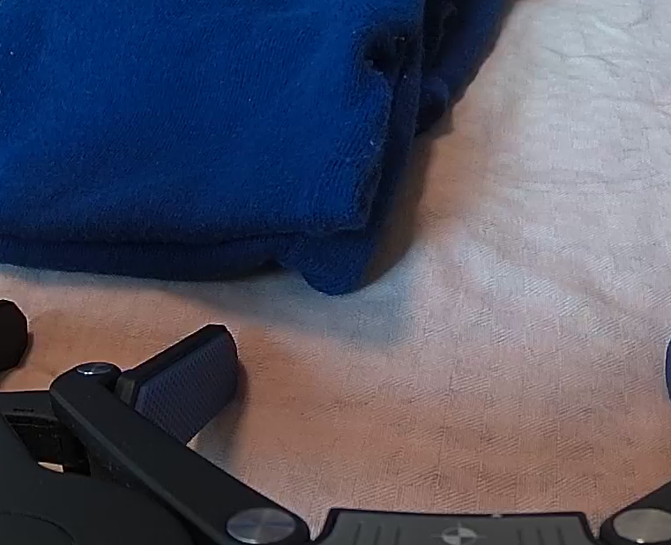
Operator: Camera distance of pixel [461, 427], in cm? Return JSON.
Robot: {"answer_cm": 13.7}
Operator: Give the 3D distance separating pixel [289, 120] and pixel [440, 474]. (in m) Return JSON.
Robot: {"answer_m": 0.097}
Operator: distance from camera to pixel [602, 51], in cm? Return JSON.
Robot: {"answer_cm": 23.4}
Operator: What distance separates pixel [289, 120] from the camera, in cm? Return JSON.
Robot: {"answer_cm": 17.0}
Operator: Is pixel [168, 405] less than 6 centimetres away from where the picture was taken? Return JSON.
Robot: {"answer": false}
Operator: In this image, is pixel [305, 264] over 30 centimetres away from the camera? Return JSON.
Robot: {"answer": false}
